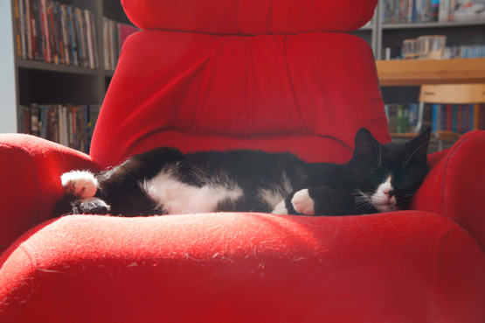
length of the sleeping cat at pixel (253, 183) = 56.5 cm
camera range to the sleeping cat at pixel (253, 183) = 86.1 cm
